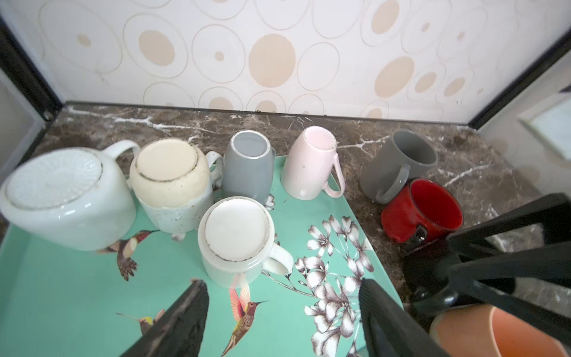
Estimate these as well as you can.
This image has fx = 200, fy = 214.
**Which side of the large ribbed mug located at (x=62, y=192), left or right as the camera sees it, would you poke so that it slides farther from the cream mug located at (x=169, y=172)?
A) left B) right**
B)

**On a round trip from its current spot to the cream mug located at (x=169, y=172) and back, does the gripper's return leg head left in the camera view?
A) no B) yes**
A)

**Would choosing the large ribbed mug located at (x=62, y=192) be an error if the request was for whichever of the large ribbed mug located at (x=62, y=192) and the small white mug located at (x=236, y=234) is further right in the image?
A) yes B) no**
A)

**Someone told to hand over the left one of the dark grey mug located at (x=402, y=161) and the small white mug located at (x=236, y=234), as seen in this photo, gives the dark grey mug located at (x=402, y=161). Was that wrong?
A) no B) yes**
B)

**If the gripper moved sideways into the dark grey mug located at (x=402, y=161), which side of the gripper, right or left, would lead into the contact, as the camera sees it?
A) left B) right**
B)

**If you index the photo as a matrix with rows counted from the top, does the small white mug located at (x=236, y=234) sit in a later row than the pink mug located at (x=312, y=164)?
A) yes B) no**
A)

